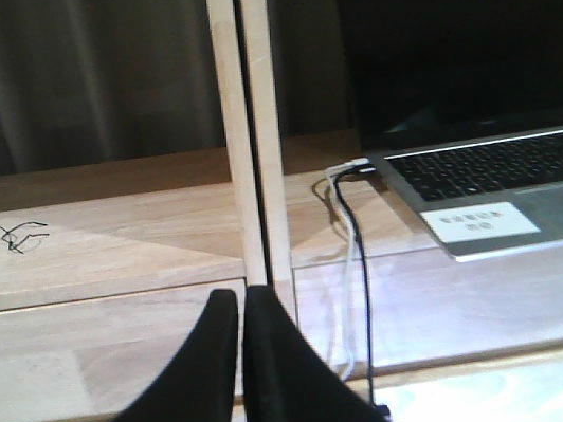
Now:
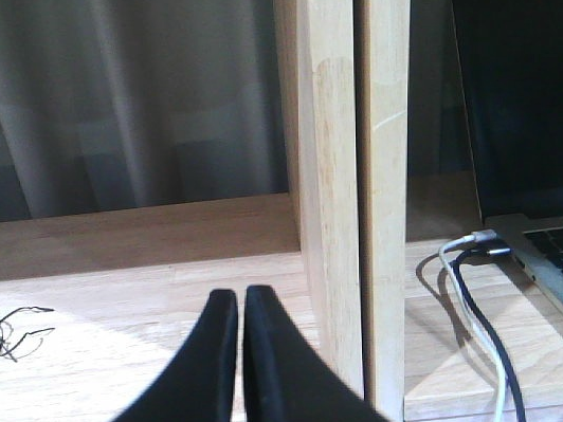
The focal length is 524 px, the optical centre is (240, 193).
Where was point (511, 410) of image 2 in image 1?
[358, 258]
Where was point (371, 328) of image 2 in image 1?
[263, 199]
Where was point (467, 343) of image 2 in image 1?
[336, 222]
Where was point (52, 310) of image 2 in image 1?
[46, 224]
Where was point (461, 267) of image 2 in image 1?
[341, 182]
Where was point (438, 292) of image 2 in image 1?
[324, 197]
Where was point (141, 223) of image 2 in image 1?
[110, 172]
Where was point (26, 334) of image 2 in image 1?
[29, 236]
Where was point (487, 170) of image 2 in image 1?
[365, 118]
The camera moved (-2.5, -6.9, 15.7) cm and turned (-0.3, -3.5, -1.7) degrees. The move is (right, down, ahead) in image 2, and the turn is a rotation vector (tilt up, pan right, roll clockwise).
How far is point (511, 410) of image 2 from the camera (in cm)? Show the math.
In image 1: (358, 258)
Lens distortion: small
Without the rotation = (358, 258) rotated by (0.3, 3.5, 1.7) degrees = (390, 260)
Disparity in y = 260 − 410 = -150 px
Pixels from centre = 260 − 193 = 67 px
Depth = (focal length × move down − pixels from centre × move ahead) ÷ disparity = (524 × (-6.9) − 67 × 15.7) ÷ (-150) = (-3615.6 − 1051.9) ÷ (-150) = -4667.5 ÷ (-150) = 31.1 cm
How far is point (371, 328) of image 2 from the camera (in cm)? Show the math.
In image 1: (263, 199)
Lens distortion: small
Without the rotation = (263, 199) rotated by (0.3, 3.5, 1.7) degrees = (295, 197)
Disparity in y = 197 − 328 = -131 px
Pixels from centre = 197 − 193 = 4 px
Depth = (focal length × move down − pixels from centre × move ahead) ÷ disparity = (524 × (-6.9) − 4 × 15.7) ÷ (-131) = (-3615.6 − 62.8) ÷ (-131) = -3678.4 ÷ (-131) = 28.1 cm
